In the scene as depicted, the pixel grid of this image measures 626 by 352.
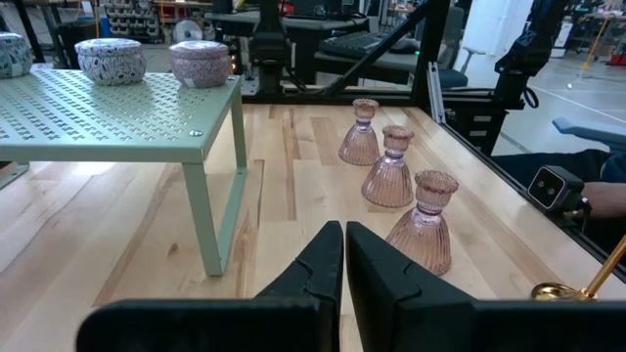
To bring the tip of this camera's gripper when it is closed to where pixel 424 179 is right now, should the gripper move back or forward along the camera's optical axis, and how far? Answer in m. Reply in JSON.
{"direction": "forward", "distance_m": 0.183}

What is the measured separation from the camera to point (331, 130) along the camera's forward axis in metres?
0.616

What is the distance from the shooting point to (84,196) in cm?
38.4

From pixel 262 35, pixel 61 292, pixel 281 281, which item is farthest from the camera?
pixel 262 35

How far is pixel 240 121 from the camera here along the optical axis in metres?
0.417

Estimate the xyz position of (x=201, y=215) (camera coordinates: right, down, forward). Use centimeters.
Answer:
(-9.2, 2.9, 25.5)

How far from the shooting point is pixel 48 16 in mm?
3147

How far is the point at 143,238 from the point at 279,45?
50.1cm

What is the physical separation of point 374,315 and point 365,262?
1.2 cm

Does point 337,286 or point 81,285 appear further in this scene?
point 81,285

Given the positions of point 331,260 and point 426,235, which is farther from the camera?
point 426,235

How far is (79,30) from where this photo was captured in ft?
10.494

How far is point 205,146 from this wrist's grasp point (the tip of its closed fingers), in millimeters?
163

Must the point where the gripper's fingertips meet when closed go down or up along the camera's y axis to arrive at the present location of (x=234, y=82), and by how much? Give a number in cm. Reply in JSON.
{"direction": "up", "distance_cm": 13.4}

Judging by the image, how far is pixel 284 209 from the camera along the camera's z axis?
0.386m

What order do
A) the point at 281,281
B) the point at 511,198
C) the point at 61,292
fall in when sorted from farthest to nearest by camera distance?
the point at 511,198
the point at 61,292
the point at 281,281

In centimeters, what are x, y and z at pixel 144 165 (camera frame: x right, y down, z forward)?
(-25.2, -2.0, 46.4)

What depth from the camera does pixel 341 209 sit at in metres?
0.393

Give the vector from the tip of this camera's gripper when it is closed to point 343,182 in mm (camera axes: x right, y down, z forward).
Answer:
(31, -14, 347)

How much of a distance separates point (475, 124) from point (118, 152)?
837 millimetres

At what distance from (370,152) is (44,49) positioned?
418.7 cm

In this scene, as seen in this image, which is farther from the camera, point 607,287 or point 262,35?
point 262,35

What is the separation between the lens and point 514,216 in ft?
1.345

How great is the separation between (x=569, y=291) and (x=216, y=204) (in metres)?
0.374

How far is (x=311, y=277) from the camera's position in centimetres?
6.6

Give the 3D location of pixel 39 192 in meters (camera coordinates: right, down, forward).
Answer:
(-0.335, 0.016, 0.380)

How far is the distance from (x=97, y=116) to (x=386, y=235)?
304 mm
